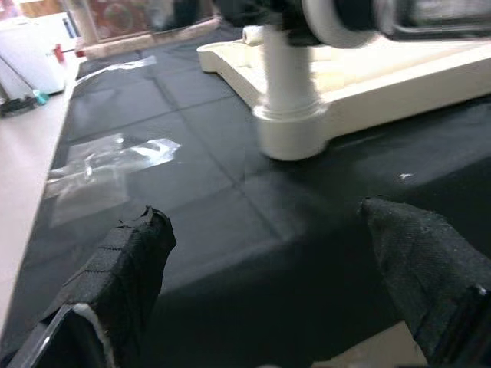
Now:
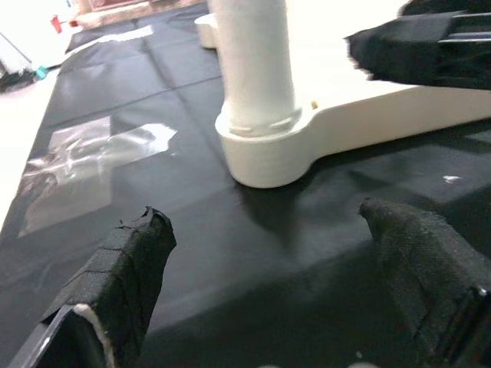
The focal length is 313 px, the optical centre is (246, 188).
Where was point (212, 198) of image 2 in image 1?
[213, 195]
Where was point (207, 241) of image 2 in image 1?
[210, 227]
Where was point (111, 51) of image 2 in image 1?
[119, 78]
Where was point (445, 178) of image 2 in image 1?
[404, 175]
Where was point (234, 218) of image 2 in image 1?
[232, 210]
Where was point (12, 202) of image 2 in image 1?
[40, 202]
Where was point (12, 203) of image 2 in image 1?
[40, 203]
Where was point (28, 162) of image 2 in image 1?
[50, 171]
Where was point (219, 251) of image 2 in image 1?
[220, 234]
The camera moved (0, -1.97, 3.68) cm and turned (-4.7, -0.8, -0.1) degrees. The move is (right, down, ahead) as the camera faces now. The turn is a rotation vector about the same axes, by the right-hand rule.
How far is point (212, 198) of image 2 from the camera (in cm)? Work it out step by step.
In image 1: (213, 195)
Lens distortion: small
Without the rotation = (213, 195) rotated by (4.7, 0.8, 0.1) degrees = (217, 169)
Disparity in y = 169 - 198 = -29 px
Pixels from centre = 169 - 188 = -19 px
Depth = (focal length * move down - pixels from centre * move ahead) / disparity = (313 * (-1.97) - (-19) * 3.68) / (-29) = (-616.61 - (-69.92)) / (-29) = -546.69 / (-29) = 18.9 cm
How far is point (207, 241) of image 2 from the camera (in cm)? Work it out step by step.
In image 1: (210, 227)
Lens distortion: small
Without the rotation = (210, 227) rotated by (4.7, 0.8, 0.1) degrees = (215, 201)
Disparity in y = 201 - 241 = -40 px
Pixels from centre = 201 - 188 = 13 px
Depth = (focal length * move down - pixels from centre * move ahead) / disparity = (313 * (-1.97) - 13 * 3.68) / (-40) = (-616.61 - 47.84) / (-40) = -664.45 / (-40) = 16.6 cm
